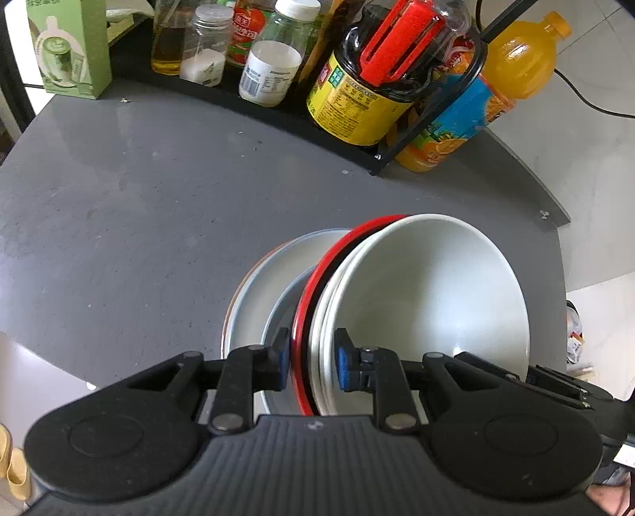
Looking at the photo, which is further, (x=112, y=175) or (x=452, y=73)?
(x=452, y=73)

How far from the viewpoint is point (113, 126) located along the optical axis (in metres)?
0.23

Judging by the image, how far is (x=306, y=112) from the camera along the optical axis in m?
0.31

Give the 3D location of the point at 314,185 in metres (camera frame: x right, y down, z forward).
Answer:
(0.001, -0.084, 0.307)

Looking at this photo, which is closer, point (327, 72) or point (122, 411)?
point (122, 411)

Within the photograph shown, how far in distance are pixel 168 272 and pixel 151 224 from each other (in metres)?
0.05

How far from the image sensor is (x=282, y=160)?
0.984 feet

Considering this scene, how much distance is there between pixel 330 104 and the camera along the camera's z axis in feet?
0.89

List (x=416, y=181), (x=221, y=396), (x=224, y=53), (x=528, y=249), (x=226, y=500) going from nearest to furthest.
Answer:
(x=226, y=500), (x=221, y=396), (x=224, y=53), (x=416, y=181), (x=528, y=249)

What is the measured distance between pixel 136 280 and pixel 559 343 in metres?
0.74

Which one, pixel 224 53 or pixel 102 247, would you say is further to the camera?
pixel 224 53

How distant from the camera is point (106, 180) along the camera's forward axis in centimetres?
22.1

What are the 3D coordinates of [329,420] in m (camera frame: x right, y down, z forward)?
(0.003, 0.035, 0.060)

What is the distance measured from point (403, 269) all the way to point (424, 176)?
24.9 cm

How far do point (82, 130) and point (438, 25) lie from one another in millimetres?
363

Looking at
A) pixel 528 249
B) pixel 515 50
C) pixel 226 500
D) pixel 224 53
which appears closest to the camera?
pixel 226 500

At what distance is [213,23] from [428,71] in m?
0.21

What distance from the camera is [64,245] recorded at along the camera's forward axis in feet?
0.63

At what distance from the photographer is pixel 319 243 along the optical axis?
0.24 metres

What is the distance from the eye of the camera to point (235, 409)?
0.208 ft

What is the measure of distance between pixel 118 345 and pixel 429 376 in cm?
22.5

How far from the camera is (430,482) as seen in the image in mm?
40

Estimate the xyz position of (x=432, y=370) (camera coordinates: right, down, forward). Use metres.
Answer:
(0.038, 0.034, 0.086)
